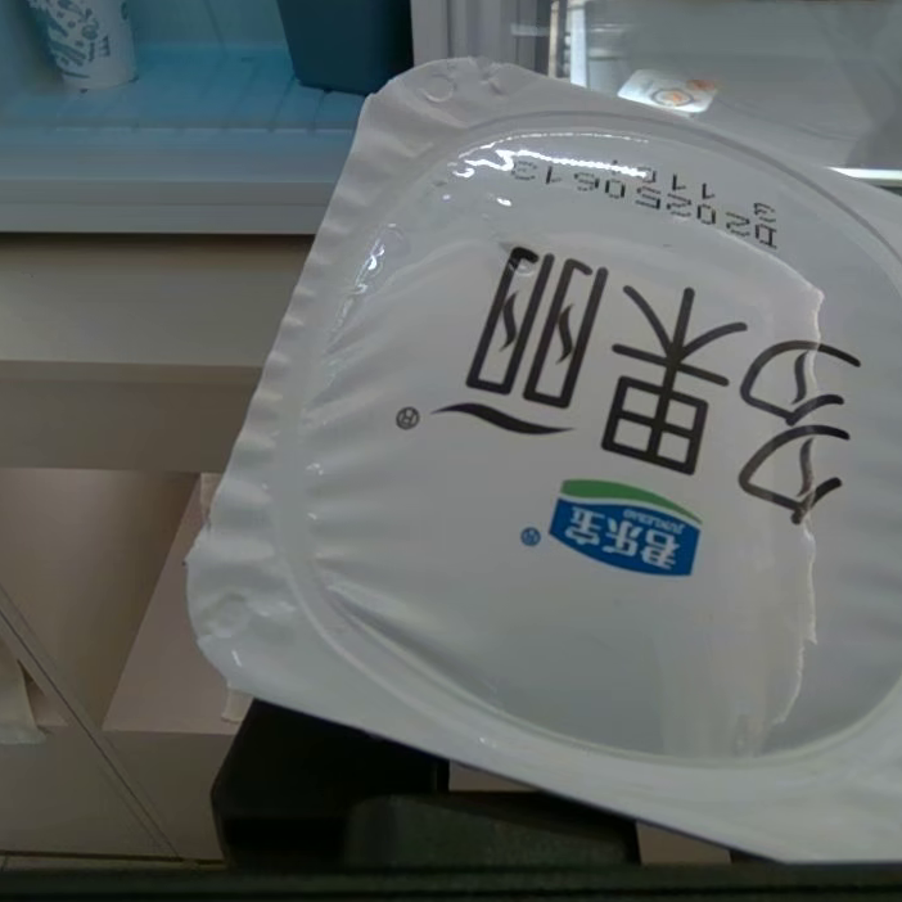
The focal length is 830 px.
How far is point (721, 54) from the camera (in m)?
0.779
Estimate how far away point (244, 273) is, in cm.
53.3
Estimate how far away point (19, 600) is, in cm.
70.1
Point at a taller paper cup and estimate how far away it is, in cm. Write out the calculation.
Location: (73, 23)
Endpoints: (44, 36), (127, 19)
Size in the image = √((127 - 44)² + (36 - 19)²) = 85 px
Real size ≈ 5.8 cm
Distance from the camera = focal length · real size / size in the image = 830 · 5.8 / 85 = 56.6 cm
